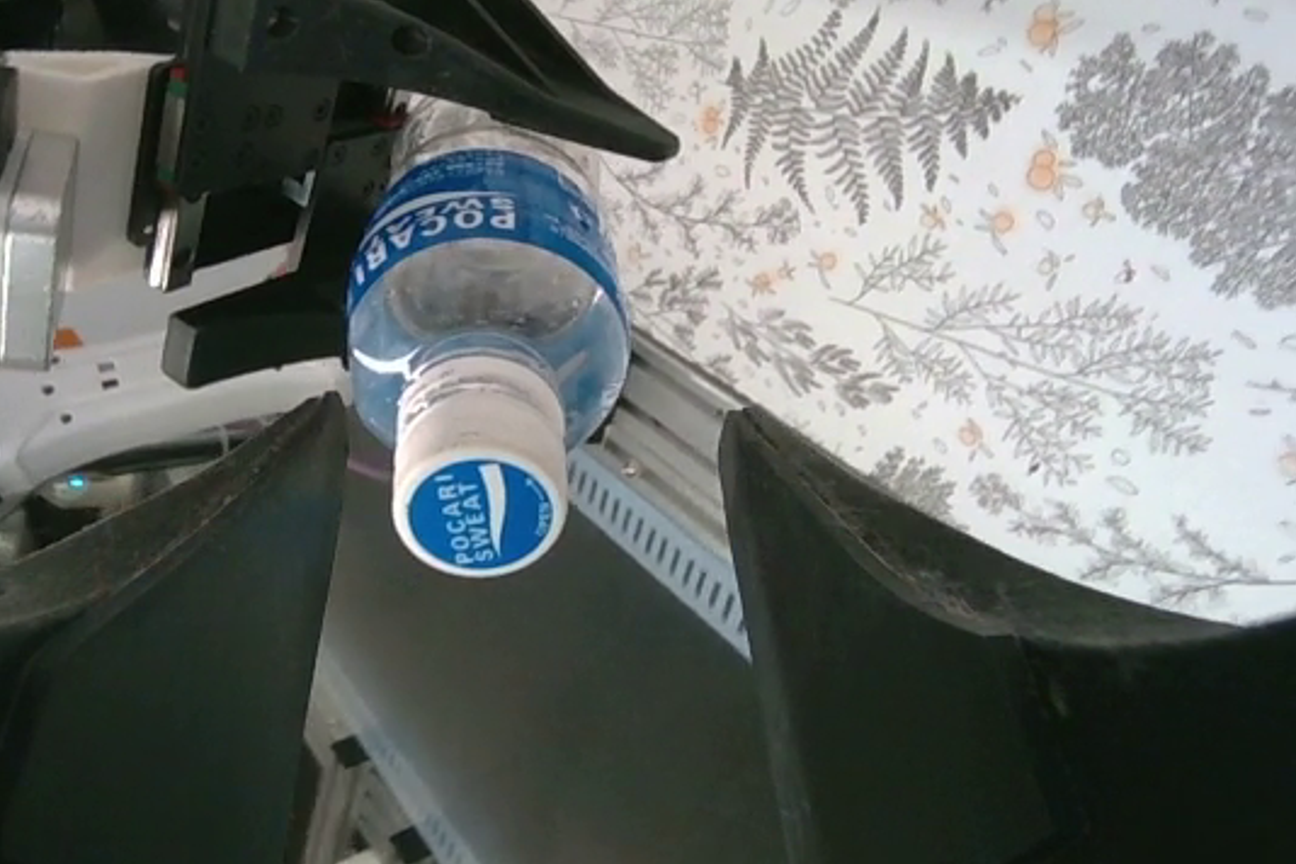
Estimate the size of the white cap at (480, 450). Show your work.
Physical span ~ 3.8 cm
Endpoints: (480, 355), (480, 576)
Span in pixels = 576 - 355 = 221 px
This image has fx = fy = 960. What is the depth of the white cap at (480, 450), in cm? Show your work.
Depth = focal length * physical span / span in pixels = 960 * 3.8 / 221 = 16.5 cm
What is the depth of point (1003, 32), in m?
0.407
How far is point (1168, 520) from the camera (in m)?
0.367
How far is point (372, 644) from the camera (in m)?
0.858
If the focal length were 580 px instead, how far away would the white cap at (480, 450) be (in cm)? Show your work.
Depth = focal length * physical span / span in pixels = 580 * 3.8 / 221 = 10.0 cm
